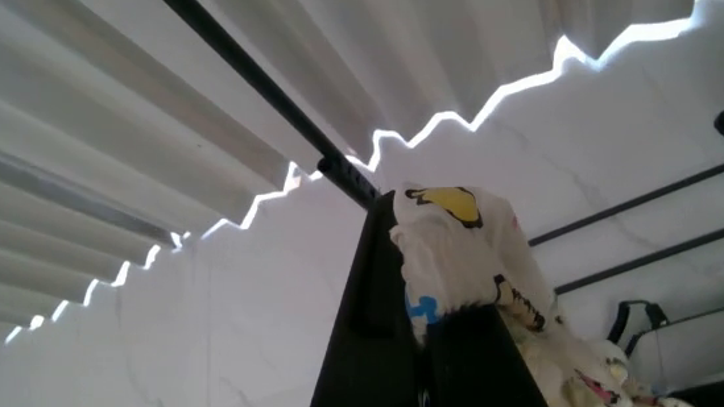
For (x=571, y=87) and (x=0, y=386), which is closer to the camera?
(x=571, y=87)

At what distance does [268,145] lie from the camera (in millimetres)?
1489

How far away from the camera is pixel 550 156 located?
1.218 meters

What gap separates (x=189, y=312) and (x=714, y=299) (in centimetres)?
155.3

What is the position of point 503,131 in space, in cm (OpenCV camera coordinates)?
(42.7, -21.9, 130.7)

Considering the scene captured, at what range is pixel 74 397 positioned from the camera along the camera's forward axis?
1.627 m

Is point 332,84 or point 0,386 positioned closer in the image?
point 332,84

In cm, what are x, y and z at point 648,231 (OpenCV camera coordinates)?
(69.5, 6.7, 103.3)

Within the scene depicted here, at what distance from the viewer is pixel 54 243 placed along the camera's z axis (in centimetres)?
153.0

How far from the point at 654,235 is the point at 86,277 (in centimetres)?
198.6

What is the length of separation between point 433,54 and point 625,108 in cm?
54.9

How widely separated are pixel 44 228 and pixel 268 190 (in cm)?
75.9

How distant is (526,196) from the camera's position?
120.4cm

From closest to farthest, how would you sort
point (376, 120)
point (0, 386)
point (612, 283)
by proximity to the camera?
point (612, 283) → point (376, 120) → point (0, 386)

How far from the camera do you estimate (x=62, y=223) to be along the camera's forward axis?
58.07 inches

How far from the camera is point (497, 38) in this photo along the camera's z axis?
49.76 inches

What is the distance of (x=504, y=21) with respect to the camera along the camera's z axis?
121.2 cm

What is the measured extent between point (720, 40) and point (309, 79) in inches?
43.02

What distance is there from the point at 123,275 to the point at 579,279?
1701mm

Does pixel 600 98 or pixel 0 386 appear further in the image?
pixel 0 386

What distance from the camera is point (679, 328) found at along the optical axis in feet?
2.450

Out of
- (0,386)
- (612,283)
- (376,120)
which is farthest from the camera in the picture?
(0,386)

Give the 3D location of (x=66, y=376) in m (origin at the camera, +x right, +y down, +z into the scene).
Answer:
(-1.181, 0.692, 1.696)
